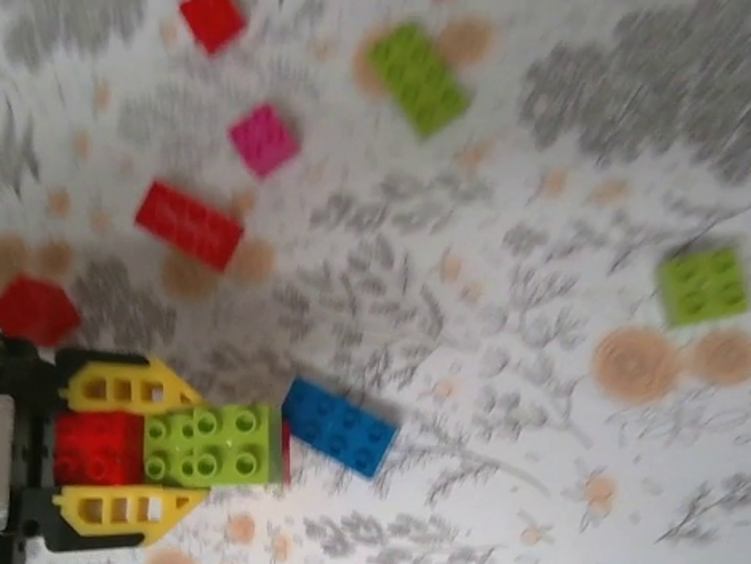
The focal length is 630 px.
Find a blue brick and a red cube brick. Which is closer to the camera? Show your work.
Blue brick: at (341, 430), depth ≈ 34.2 cm
Red cube brick: at (100, 446), depth ≈ 26.2 cm
Comparison: 26.2 < 34.2
Answer: red cube brick
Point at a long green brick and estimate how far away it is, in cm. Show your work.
Location: (405, 60)
Edge pixels: (394, 95), (444, 61)
Size in pixels = √((444 − 394)² + (95 − 61)²) = 60 px
Actual size ≈ 3.3 cm
Depth = focal length × actual size / size in pixels = 630 × 3.3 / 60 = 34.6 cm
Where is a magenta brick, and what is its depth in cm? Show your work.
Location: (263, 140)
Edge pixels: (245, 115), (281, 165)
Size in pixels = √((281 − 245)² + (165 − 115)²) = 62 px
Actual size ≈ 3.6 cm
Depth = focal length × actual size / size in pixels = 630 × 3.6 / 62 = 36.6 cm
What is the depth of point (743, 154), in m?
0.308
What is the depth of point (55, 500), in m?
0.245
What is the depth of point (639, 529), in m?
0.312
